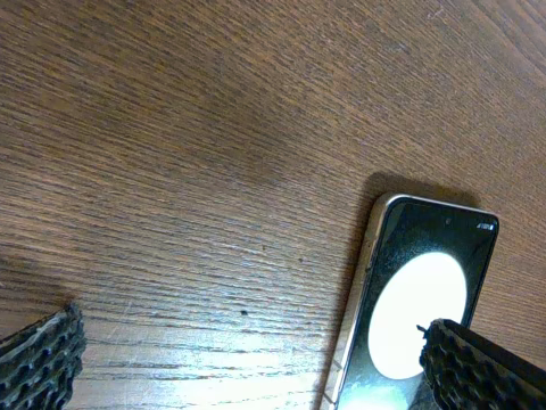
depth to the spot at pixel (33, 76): 8.5 cm
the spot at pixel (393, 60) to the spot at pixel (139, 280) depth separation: 3.0 cm
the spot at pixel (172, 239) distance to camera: 10.9 cm
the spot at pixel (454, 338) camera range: 8.8 cm
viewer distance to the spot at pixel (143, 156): 10.1 cm
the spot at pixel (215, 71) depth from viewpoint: 10.6 cm
